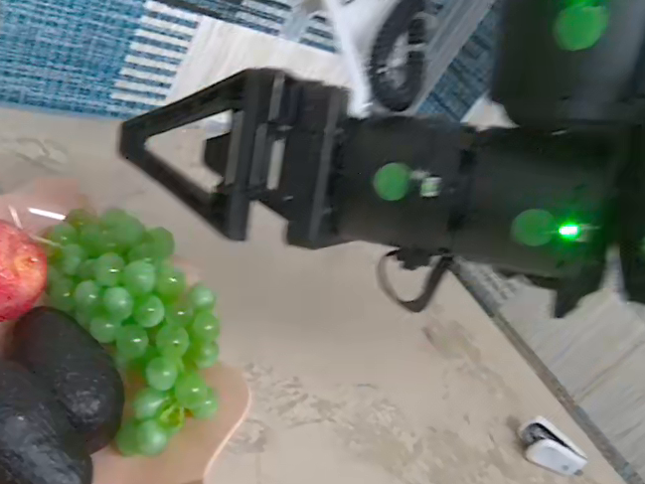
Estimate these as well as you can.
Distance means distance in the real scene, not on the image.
Q: Could you work out the distance between the point at (434, 150) and the point at (67, 417)? A rough figure will do.
A: Close to 21 cm.
Q: Is the point at (143, 75) in front of the point at (323, 417), as seen from the camera? Reply YES or NO.
A: NO.
Q: Which of the point at (67, 417) and the point at (360, 345) is at the greater distance from the camera?
A: It would be the point at (360, 345).
Q: From the viewpoint of this shot, is the point at (413, 332) under 50 cm away? Reply YES or NO.
A: NO.
Q: Which one is closer up, the point at (434, 150) or the point at (551, 408)?
A: The nearer one is the point at (434, 150).
Q: Say how far the point at (323, 417) is from the point at (551, 408). A rough figure will do.
A: I'd say 33 cm.
